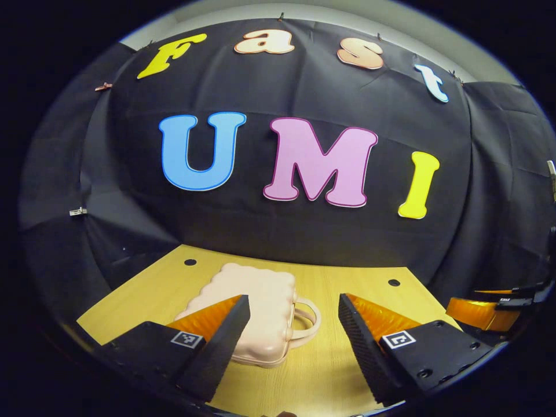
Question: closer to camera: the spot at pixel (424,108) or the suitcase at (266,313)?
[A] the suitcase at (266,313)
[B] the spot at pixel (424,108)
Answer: [A] the suitcase at (266,313)

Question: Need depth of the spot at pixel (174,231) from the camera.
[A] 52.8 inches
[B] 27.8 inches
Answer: [B] 27.8 inches

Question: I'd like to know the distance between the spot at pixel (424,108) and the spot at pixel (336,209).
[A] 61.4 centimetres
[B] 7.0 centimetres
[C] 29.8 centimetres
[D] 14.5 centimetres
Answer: [A] 61.4 centimetres

